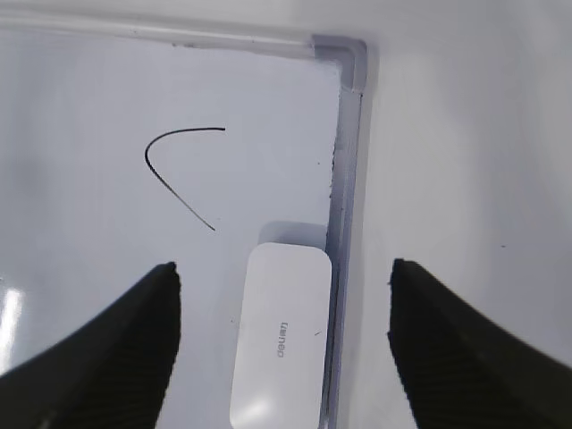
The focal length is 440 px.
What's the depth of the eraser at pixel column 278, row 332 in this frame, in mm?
Approximately 302 mm.
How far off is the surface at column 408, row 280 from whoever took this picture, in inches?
Somewhere near 4.1 in.
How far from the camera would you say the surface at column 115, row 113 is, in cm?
Its depth is about 36.3 cm.
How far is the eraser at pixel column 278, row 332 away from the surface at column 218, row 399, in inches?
Close to 3.0 in.
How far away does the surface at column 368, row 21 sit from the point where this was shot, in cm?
It's roughly 37.9 cm from the lens.
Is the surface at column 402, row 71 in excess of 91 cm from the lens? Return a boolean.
false
